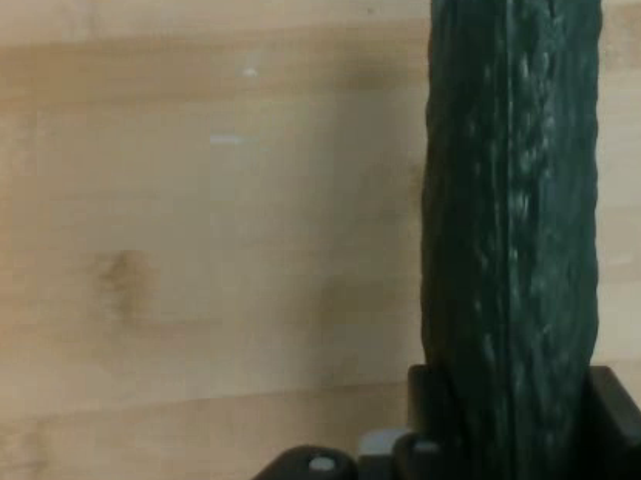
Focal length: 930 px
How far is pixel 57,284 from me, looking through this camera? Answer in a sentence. The estimated depth of pixel 57,284 from the camera is 28.4 cm.
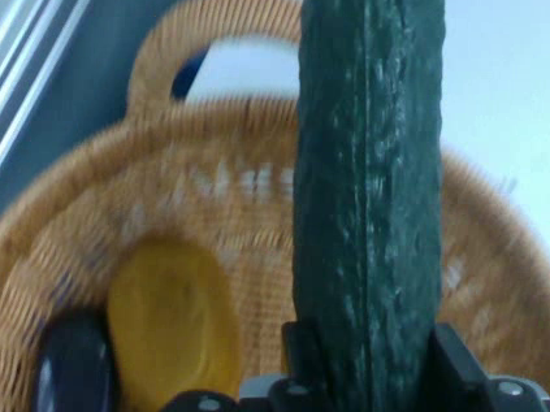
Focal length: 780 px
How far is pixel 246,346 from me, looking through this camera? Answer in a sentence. The estimated depth of pixel 246,346 from the camera is 38.1 cm.
